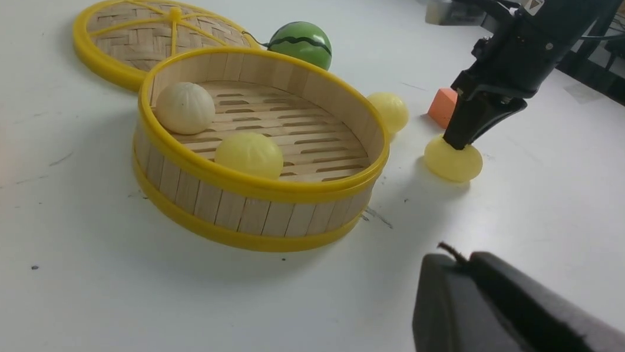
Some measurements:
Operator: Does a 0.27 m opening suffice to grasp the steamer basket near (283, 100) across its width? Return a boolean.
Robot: True
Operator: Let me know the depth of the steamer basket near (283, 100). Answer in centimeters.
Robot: Approximately 53 cm.
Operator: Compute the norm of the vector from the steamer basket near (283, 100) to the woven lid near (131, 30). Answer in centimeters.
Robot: Approximately 19 cm.
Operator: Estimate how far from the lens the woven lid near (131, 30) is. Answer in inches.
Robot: Approximately 23 in.
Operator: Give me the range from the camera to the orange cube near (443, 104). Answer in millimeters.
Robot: Approximately 620 mm.
